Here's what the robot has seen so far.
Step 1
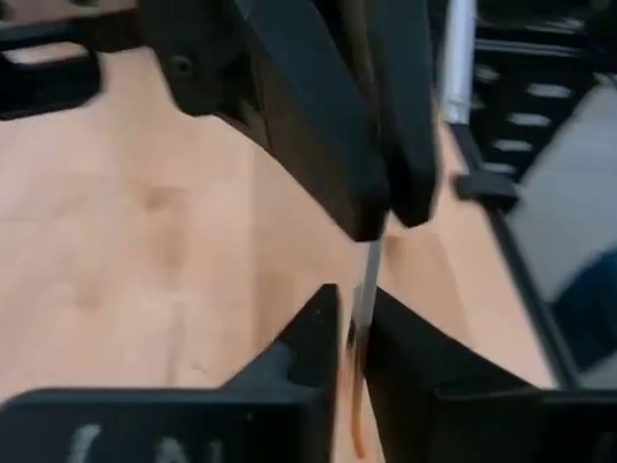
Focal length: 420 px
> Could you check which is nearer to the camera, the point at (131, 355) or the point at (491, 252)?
The point at (131, 355).
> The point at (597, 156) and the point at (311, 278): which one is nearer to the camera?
The point at (311, 278).
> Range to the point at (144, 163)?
32.8cm.
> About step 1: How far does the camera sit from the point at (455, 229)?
32.2cm.
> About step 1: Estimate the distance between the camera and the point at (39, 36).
10.7cm.
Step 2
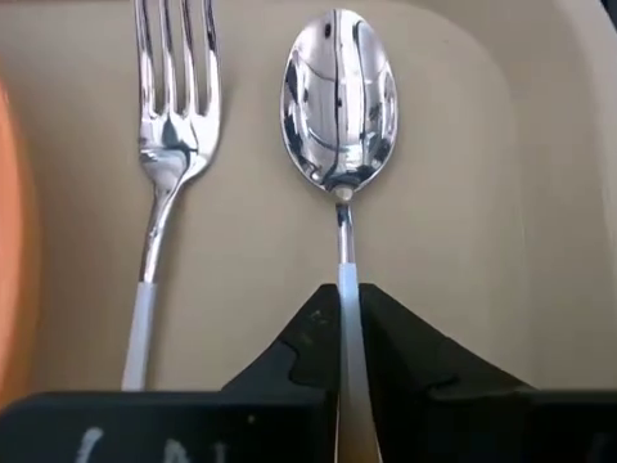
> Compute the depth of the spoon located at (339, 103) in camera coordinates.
12.2cm.
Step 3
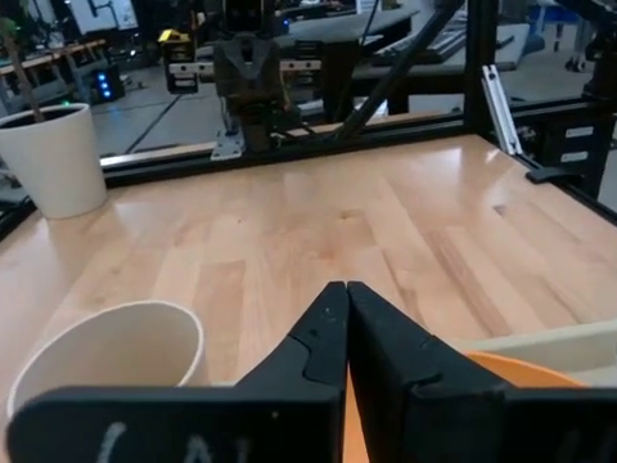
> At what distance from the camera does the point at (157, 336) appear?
21.9cm.
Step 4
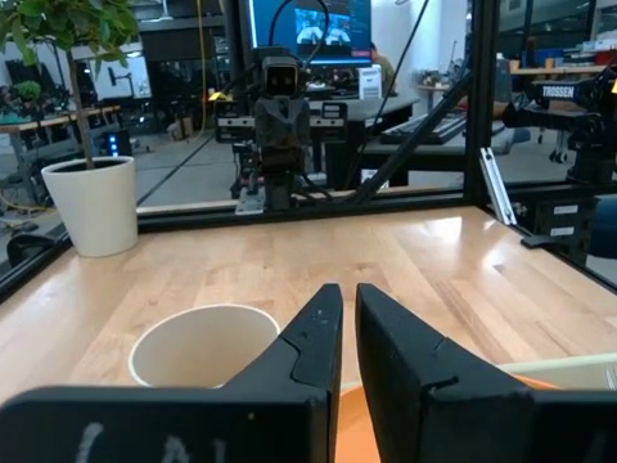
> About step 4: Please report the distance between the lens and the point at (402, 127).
107.3cm.
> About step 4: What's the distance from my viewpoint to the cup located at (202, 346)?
26.6cm.
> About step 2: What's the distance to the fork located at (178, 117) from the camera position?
13.4cm.
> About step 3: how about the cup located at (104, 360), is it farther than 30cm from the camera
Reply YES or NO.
NO.
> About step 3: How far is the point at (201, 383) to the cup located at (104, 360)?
6.3cm.
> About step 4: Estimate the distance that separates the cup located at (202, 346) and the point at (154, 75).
565.1cm.
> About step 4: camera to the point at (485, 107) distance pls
72.6cm.
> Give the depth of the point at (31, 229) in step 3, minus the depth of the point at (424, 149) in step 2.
46.9cm.
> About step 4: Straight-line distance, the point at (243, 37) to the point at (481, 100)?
47.8cm.
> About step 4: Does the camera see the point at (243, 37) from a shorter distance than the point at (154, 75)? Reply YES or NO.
YES.
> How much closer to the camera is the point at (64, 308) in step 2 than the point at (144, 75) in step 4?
513.8cm.
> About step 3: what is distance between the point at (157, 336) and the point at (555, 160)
72.8cm.
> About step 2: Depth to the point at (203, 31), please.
14.4cm.
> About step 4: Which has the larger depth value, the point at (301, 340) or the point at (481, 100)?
The point at (481, 100).
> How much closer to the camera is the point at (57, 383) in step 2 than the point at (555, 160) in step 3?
59.2cm.
